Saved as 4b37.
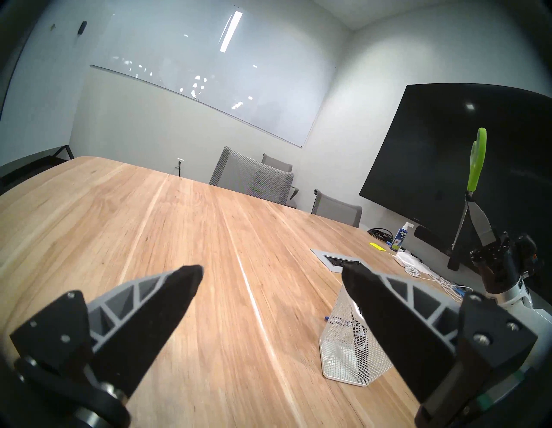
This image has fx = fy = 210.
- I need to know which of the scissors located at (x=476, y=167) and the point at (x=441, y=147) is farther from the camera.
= point at (x=441, y=147)
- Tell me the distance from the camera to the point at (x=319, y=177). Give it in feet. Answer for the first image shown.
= 7.8
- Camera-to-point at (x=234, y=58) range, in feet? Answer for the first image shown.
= 7.2
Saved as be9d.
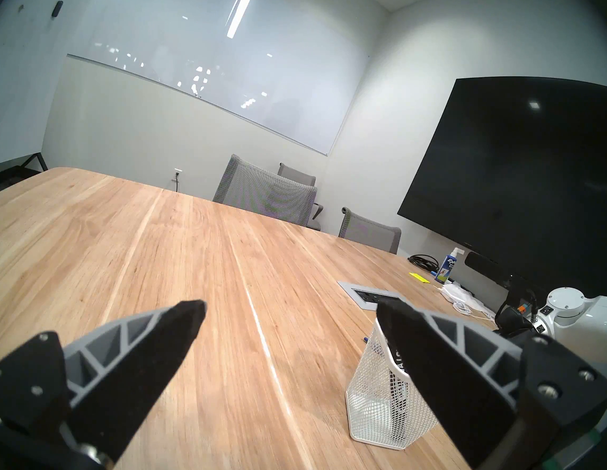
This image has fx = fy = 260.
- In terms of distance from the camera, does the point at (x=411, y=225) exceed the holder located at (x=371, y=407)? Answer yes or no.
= Yes
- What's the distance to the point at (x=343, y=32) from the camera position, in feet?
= 8.0
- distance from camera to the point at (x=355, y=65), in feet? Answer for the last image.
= 8.5
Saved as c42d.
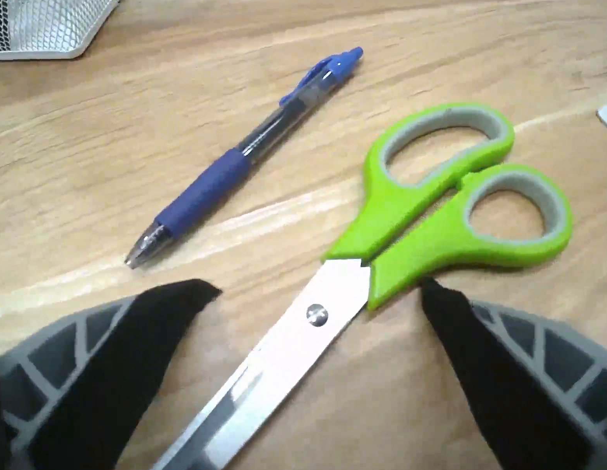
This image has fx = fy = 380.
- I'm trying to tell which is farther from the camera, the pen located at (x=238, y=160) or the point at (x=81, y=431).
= pen located at (x=238, y=160)
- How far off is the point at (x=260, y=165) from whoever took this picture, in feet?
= 0.5
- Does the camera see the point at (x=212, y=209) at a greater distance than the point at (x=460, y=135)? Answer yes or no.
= No
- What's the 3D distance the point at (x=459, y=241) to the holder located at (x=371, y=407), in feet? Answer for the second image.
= 4.1
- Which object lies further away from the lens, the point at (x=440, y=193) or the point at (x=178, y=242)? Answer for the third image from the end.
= point at (x=440, y=193)
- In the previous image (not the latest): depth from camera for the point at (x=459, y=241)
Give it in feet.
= 4.2
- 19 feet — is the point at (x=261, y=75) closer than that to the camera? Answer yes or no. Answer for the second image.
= Yes
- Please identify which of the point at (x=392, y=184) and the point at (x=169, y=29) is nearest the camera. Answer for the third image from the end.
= point at (x=392, y=184)
